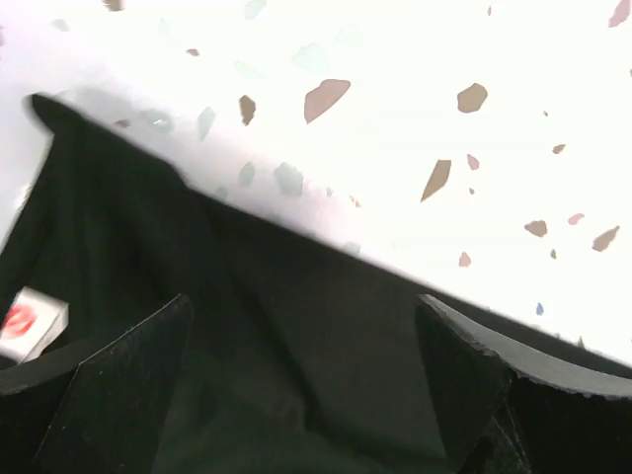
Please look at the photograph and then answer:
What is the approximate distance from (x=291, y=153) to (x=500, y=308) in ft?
0.531

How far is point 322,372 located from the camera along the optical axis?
0.216 metres

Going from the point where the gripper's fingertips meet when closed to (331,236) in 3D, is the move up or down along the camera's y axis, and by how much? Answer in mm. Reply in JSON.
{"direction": "up", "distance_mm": 26}

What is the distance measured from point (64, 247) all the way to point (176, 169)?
0.190ft

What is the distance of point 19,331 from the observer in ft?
0.553

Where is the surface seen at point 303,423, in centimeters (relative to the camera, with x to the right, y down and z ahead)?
(-1.1, 10.6, 22.2)

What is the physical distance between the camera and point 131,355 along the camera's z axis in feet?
0.334

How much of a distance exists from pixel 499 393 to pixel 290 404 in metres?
0.158

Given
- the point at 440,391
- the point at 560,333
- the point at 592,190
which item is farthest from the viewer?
the point at 560,333

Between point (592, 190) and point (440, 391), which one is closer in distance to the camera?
point (440, 391)

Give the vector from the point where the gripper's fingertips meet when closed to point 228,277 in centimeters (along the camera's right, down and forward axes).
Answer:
(-3.7, -0.6, 3.8)

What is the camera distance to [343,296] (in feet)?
0.680

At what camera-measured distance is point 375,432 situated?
0.238 metres

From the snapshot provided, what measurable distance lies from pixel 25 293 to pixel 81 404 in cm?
11.6

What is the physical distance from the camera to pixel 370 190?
19.6 centimetres

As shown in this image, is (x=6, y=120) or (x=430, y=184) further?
(x=430, y=184)

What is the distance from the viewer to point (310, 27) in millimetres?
169

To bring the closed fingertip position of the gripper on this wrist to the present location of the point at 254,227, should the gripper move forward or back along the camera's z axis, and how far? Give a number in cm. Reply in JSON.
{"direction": "forward", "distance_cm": 3.7}

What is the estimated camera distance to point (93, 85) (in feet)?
0.502

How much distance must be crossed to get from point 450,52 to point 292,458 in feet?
0.786

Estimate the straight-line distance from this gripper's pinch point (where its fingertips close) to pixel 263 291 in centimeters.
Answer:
5.1

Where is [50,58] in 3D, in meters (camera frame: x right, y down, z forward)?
(-0.105, -0.070, 0.147)

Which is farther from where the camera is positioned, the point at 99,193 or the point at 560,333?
the point at 560,333

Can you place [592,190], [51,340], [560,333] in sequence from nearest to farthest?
[51,340], [592,190], [560,333]

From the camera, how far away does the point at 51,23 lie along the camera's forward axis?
0.475 feet

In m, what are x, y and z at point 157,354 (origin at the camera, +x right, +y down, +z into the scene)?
(-0.051, 0.035, 0.118)

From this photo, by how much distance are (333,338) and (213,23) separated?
162 mm
